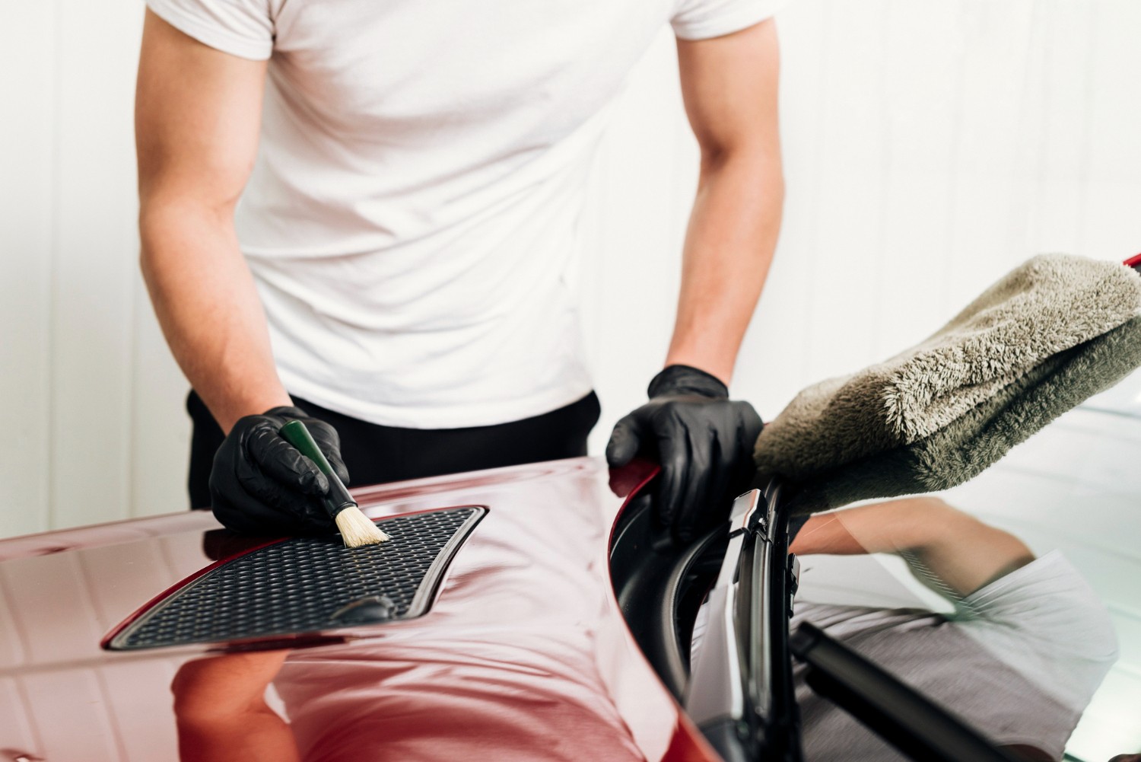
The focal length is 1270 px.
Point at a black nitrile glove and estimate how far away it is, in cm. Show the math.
Position in the image: (691, 448)
Opposite edges: (677, 365), (702, 530)
Span in pixels = √((702 - 677)² + (530 - 365)²) = 167 px
Physical span ≈ 14.3 cm
Depth = focal length × physical span / span in pixels = 1270 × 14.3 / 167 = 108.7 cm
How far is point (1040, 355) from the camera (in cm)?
92.3
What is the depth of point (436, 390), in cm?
146.7
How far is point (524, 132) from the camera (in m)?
1.40
